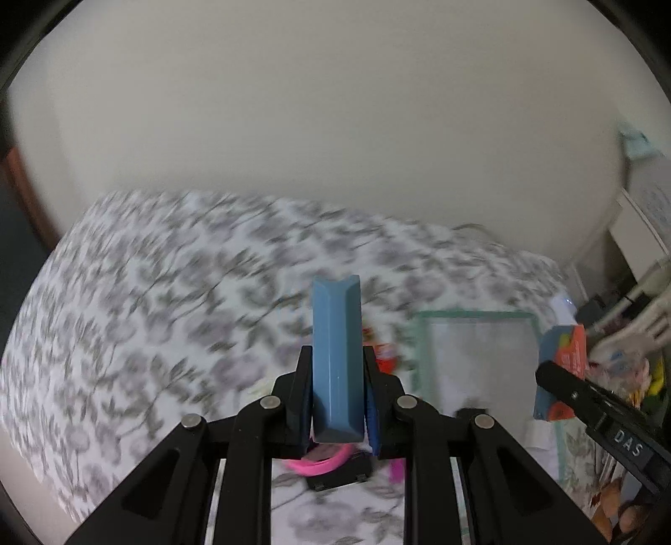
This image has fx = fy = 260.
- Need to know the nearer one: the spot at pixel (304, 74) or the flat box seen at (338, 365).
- I'd say the flat box seen at (338, 365).
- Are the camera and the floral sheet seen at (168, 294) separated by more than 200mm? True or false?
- True.
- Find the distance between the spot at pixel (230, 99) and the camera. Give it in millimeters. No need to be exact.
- I'd estimate 340mm.
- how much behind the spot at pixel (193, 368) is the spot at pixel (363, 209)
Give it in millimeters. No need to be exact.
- About 191mm further away.
